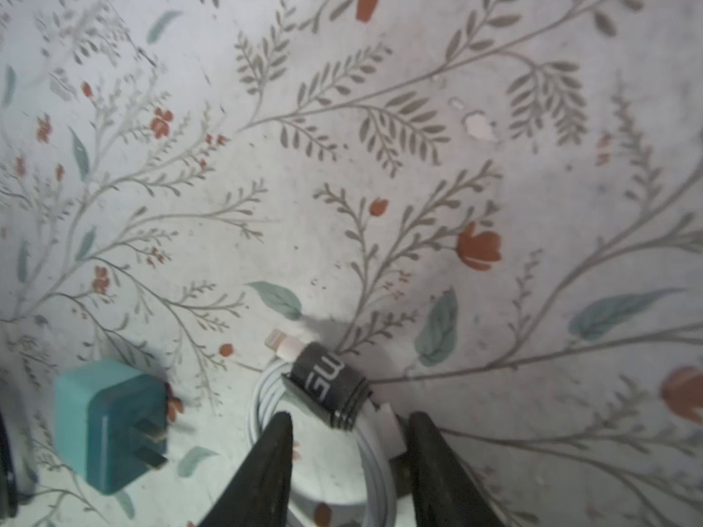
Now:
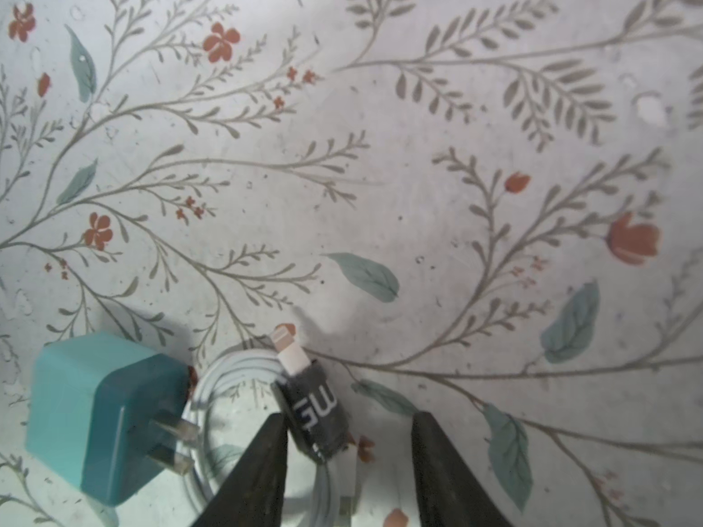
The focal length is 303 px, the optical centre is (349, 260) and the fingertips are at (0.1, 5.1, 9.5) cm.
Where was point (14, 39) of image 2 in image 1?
[40, 142]
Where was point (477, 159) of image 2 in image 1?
[346, 191]
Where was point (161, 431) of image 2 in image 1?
[141, 436]
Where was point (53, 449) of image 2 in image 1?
[68, 451]
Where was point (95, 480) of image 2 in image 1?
[94, 476]
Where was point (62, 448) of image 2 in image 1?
[72, 451]
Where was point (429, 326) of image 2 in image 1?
[328, 339]
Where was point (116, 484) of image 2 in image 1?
[108, 478]
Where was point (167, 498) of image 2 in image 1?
[162, 492]
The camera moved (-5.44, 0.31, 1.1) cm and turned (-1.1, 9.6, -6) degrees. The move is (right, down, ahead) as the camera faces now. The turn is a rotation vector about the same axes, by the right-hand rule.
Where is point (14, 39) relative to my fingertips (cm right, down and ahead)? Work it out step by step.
Same point in image 1: (40, 142)
Lens distortion: small
Corrected for the turn = (40, 142) rotated by (1.1, -9.6, 6) degrees = (-71, 66)
Shift in x = -71 - 14 = -85 px
Pixels from centre = -71 - 349 = -420 px
Depth = (focal length * move right - pixels from centre * move ahead) / shift = (303 * (-5.44) - (-420) * 1.1) / (-85) = (-1648.32 - (-462)) / (-85) = -1186.32 / (-85) = 14.0 cm
Right of the camera: about -15.6 cm
Down from the camera: about -9.5 cm
Offset = (right, down, depth) - fingertips = (-15.6, -9.5, 14.0) - (0.1, 5.1, 9.5) = (-15.7, -14.6, 4.5) cm
If I closed now, would that point be between the fingertips? no
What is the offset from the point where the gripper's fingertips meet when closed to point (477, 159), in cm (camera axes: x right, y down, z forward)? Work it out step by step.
Same point in image 1: (346, 191)
Lens distortion: small
Corrected for the turn = (346, 191) rotated by (1.1, -9.6, 6) degrees = (302, 181)
Shift in x = 302 - 477 = -175 px
Pixels from centre = 302 - 349 = -47 px
Depth = (focal length * move right - pixels from centre * move ahead) / shift = (303 * (-5.44) - (-47) * 1.1) / (-175) = (-1648.32 - (-51.7)) / (-175) = -1596.62 / (-175) = 9.1 cm
Right of the camera: about 3.9 cm
Down from the camera: about -2.8 cm
Offset = (right, down, depth) - fingertips = (3.9, -2.8, 9.1) - (0.1, 5.1, 9.5) = (3.8, -7.9, -0.4) cm
If I closed now, would that point be between the fingertips? no
